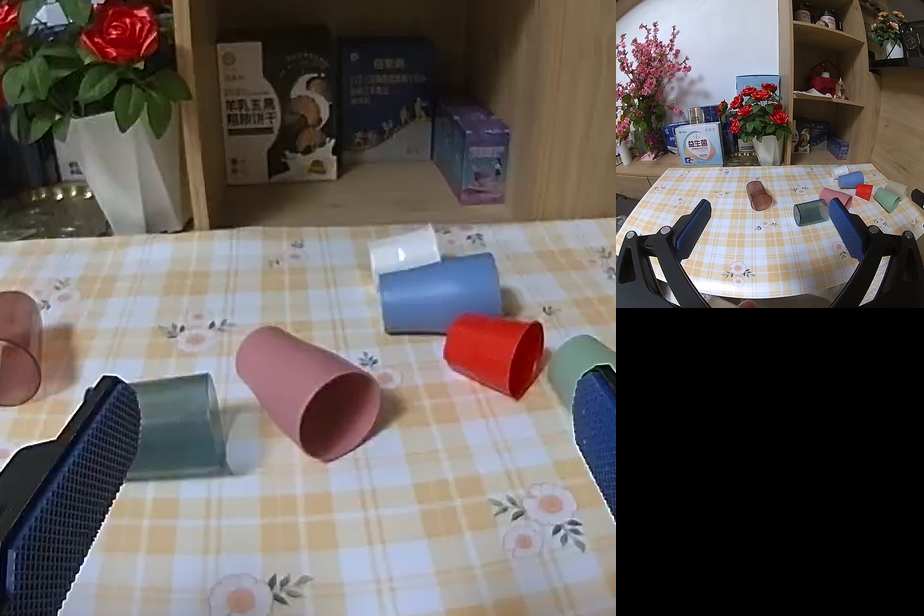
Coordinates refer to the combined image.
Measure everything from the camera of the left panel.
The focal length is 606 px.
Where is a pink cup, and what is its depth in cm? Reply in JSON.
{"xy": [308, 393], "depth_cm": 38.1}
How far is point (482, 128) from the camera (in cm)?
81.5
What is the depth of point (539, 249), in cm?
69.1
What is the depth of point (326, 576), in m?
0.323
